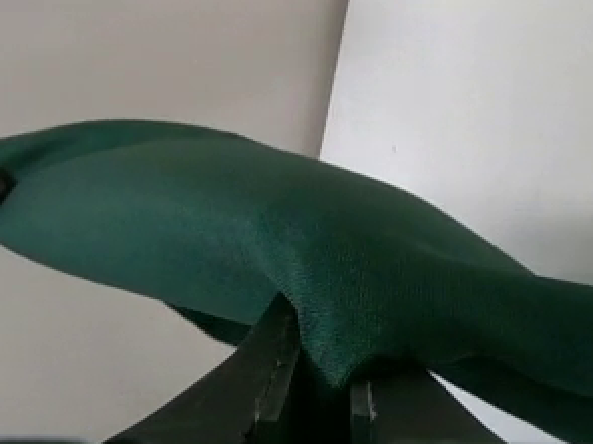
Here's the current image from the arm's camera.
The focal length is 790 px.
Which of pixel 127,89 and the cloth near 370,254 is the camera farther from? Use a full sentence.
Out of pixel 127,89 and the cloth near 370,254, the one further from the camera is pixel 127,89.

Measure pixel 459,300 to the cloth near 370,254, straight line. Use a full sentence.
The distance separating pixel 459,300 and the cloth near 370,254 is roughly 0.7 inches.

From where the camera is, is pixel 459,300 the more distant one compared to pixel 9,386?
Nope.

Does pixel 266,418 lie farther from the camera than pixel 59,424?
Nope.

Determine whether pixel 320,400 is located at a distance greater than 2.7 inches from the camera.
Yep.

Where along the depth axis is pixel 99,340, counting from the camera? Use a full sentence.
From the look of it, pixel 99,340 is 34.7 inches from the camera.

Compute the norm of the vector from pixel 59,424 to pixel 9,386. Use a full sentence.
The actual distance between pixel 59,424 and pixel 9,386 is close to 2.7 inches.

